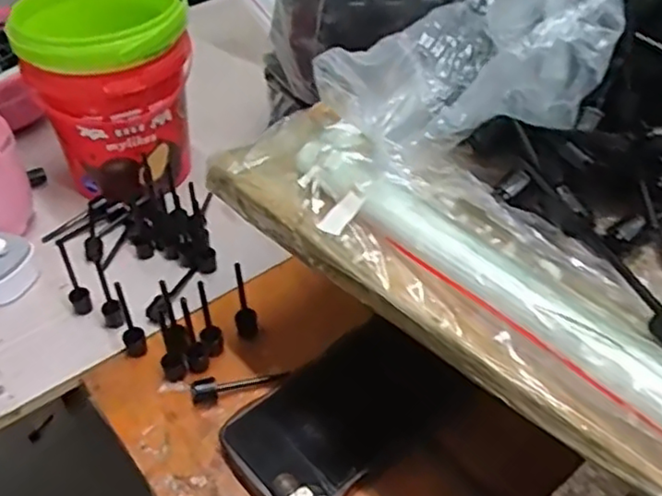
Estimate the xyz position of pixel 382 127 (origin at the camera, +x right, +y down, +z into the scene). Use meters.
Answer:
(0.023, -0.055, 0.303)

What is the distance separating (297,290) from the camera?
47.5 centimetres

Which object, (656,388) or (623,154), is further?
(623,154)

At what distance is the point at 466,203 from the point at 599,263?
62mm

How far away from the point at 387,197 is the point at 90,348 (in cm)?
24.5

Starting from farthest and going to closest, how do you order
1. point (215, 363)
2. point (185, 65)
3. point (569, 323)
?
point (185, 65)
point (215, 363)
point (569, 323)

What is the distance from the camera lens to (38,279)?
0.49m

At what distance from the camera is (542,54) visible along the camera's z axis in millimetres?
271

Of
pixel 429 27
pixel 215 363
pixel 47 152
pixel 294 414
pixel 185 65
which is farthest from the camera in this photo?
pixel 47 152

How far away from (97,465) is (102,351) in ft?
3.00

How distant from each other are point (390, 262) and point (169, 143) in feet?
1.01

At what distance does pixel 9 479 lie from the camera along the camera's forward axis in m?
1.17

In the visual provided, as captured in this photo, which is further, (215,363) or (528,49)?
(215,363)

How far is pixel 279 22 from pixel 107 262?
231 millimetres

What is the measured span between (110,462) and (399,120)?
3.738 ft

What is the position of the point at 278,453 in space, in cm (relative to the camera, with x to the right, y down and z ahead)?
(-3.0, 11.7, 36.8)

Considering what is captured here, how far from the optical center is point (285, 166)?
354 millimetres

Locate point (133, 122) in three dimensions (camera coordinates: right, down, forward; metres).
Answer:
(-0.153, -0.097, 0.497)

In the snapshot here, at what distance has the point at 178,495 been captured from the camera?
1.167ft

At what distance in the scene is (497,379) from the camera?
25.6cm

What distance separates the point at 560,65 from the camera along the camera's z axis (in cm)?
27.4

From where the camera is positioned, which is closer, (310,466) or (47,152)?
(310,466)

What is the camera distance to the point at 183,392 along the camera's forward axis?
0.41 meters
